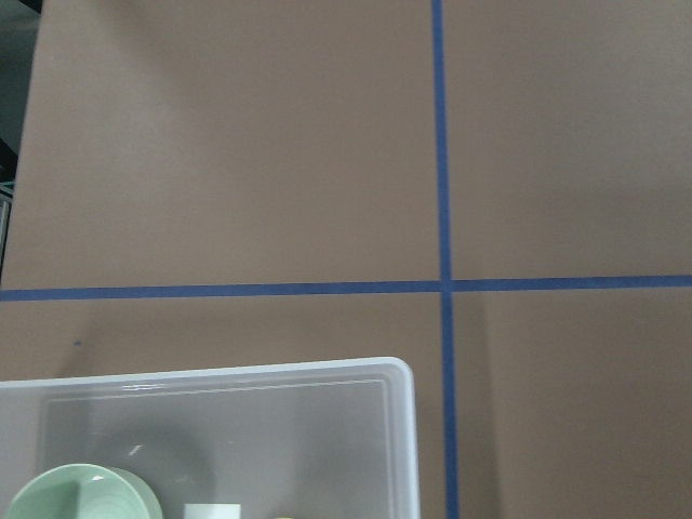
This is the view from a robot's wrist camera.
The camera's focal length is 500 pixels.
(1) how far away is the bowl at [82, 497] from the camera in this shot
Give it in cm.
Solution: ~37.5 cm
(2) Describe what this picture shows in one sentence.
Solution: A brown surface is divided by crossing blue lines, and a translucent whitish bin at the lower left holds a pale green bowl-like dish and a white item that is partly cut off.
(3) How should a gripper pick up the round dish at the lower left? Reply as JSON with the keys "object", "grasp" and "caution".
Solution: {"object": "pale green round dish", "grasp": "pinch the rim from above with one finger inside and one outside", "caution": "avoid hitting the walls of the bin and grip gently"}
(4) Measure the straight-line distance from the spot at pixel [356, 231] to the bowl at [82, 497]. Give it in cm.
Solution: ~28.8 cm
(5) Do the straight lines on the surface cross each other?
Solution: Yes, the two lines cross each other.
